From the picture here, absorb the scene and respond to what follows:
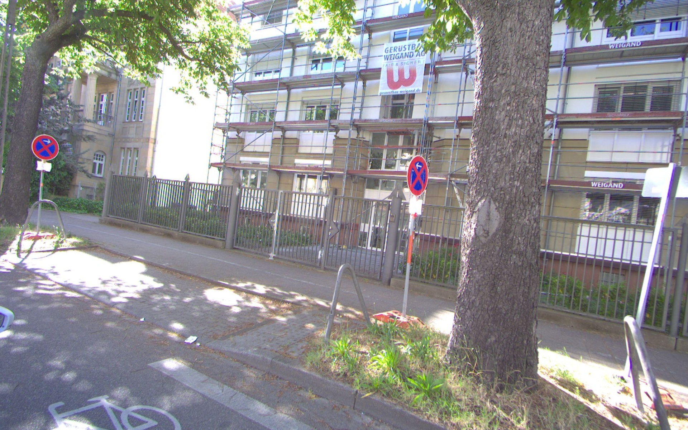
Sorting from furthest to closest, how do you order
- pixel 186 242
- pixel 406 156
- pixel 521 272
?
1. pixel 406 156
2. pixel 186 242
3. pixel 521 272

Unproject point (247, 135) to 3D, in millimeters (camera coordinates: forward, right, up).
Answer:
(19362, -5355, 4679)

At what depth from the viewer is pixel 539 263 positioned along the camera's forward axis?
10.6 feet

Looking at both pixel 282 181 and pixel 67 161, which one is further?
pixel 67 161

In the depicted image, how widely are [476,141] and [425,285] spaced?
199 inches

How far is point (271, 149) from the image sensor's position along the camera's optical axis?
60.9ft

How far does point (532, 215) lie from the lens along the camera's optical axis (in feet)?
10.4

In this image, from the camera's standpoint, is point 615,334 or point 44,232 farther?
point 44,232

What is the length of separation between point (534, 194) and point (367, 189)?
13.0 meters

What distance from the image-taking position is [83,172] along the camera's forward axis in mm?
23226

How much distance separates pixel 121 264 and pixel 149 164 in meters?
18.5

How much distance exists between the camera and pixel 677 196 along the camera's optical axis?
3903 millimetres

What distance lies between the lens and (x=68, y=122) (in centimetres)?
2214

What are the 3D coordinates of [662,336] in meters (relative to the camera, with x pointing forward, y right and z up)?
(5.97, 5.35, -1.81)

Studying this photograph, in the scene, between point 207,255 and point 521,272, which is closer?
point 521,272

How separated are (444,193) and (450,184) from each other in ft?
1.28

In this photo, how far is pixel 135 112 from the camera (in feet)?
80.0

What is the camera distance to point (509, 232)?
3.18 meters

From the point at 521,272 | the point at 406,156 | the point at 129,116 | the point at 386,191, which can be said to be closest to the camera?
the point at 521,272

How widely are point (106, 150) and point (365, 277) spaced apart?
81.8 feet

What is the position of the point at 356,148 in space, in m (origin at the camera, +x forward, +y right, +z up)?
(15.36, 0.47, 3.18)

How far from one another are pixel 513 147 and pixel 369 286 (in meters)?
5.45

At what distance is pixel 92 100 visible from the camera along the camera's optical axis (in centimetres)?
2440
